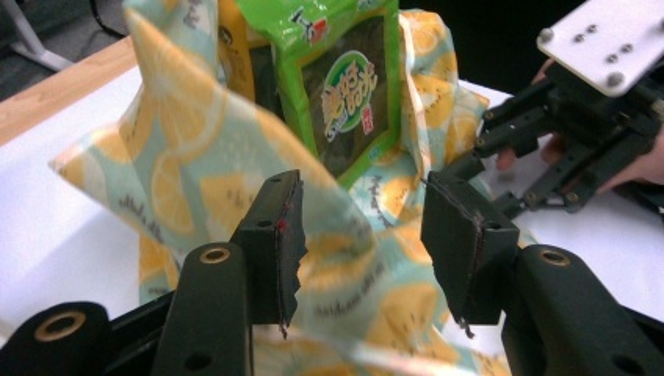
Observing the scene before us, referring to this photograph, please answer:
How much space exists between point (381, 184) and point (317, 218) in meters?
0.159

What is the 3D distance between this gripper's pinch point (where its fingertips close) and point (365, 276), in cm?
3.1

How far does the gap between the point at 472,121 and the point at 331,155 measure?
0.113 m

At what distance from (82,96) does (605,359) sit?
0.433m

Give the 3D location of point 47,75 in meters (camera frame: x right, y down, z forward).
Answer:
(-1.067, -0.423, 1.269)

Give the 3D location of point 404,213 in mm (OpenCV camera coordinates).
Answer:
(56, 19, 255)

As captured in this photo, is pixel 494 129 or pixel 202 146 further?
pixel 494 129

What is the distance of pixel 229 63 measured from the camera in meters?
0.190

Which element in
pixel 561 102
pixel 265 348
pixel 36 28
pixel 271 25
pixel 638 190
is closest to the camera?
pixel 265 348

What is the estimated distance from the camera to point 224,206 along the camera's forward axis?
118mm

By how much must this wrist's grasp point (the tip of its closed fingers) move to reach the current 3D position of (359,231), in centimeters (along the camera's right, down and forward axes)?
(0.0, 0.9, 1.3)

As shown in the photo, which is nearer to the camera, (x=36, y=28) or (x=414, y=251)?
(x=414, y=251)

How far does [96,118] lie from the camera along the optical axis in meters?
0.304

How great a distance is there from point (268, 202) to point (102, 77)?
1.273 ft

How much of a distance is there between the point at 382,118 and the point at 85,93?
1.014 ft

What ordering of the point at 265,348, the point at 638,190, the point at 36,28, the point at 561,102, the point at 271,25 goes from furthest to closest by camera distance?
the point at 36,28
the point at 638,190
the point at 561,102
the point at 271,25
the point at 265,348

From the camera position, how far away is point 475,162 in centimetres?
25.1

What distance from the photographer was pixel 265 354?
0.135 meters

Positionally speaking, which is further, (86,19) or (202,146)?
(86,19)

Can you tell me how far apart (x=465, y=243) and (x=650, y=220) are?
0.304 m

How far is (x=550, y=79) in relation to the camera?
0.219m

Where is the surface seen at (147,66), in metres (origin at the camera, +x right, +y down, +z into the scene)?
(-0.063, -0.042, 0.117)

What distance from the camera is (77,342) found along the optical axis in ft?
0.169

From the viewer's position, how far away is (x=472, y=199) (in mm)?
86

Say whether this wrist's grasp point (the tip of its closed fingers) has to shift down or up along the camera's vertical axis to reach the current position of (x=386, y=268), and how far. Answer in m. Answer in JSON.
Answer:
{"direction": "down", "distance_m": 0.025}

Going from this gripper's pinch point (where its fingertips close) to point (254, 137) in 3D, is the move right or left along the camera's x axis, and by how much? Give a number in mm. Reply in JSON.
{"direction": "left", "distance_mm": 36}

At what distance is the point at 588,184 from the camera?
20.6 cm
